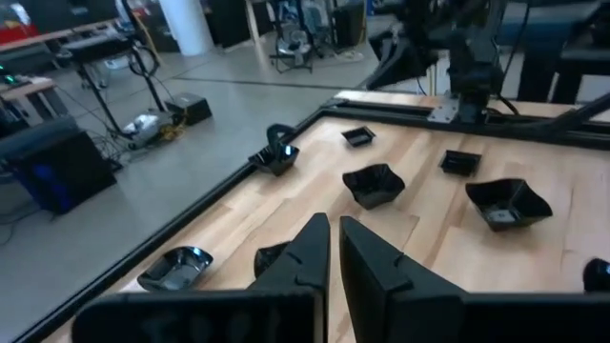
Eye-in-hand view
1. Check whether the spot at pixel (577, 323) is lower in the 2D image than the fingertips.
yes
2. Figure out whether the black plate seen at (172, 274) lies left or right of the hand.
left
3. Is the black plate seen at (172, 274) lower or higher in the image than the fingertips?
lower
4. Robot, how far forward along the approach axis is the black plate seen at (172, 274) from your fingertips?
around 10.8 in
